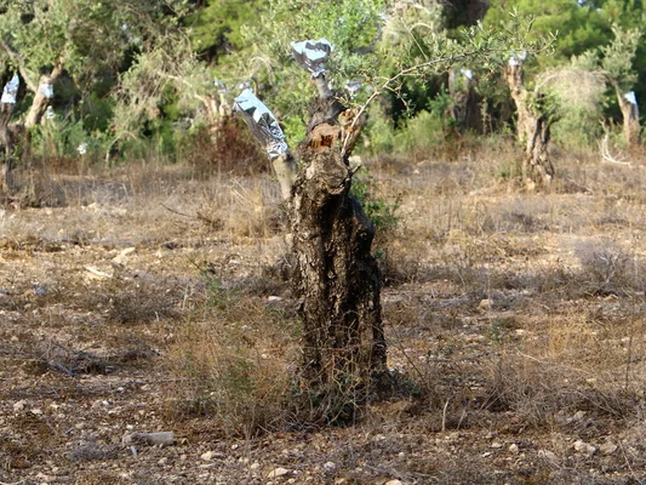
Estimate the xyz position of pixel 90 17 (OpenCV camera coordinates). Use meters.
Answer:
(-3.83, -3.70, 35.95)

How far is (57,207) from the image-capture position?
22533mm

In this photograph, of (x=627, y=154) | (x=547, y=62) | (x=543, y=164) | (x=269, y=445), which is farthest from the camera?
(x=547, y=62)

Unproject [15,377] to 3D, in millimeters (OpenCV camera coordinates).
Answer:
(-1411, 619, 10016)

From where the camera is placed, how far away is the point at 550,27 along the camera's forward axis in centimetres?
5634

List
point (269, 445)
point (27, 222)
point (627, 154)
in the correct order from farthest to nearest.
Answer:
point (627, 154) > point (27, 222) > point (269, 445)

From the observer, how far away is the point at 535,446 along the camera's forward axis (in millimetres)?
7793

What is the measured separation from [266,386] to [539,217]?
42.2ft

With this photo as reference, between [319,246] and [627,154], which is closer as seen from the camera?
[319,246]

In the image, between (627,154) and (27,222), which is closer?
(27,222)

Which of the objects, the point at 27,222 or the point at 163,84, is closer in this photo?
the point at 27,222

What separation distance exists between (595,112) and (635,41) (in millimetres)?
6574

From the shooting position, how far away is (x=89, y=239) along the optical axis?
18771 millimetres

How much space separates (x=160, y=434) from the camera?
8.13m

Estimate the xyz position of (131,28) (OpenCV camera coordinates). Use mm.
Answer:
(-3316, -3704, 37858)

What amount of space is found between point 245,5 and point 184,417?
34.6m

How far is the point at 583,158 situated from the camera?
32708 mm

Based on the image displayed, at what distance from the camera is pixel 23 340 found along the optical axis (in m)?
11.5

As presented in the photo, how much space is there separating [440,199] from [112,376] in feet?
42.0

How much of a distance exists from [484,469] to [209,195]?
597 inches

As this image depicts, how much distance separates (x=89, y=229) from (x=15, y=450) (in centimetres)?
1181

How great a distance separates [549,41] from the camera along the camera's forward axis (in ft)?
31.5

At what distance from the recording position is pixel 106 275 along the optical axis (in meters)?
15.3
